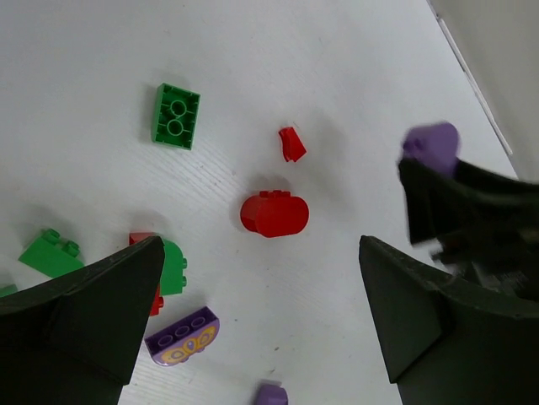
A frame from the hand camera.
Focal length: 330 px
real length of the purple lego at (188, 337)	0.062m
the purple lego at (188, 337) distance to camera	0.286m
